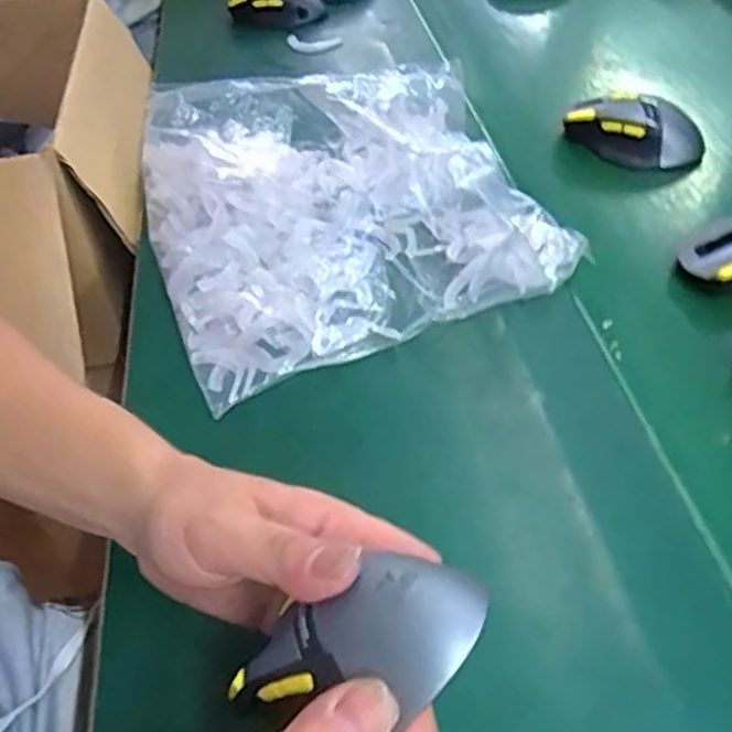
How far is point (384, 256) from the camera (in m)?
0.556
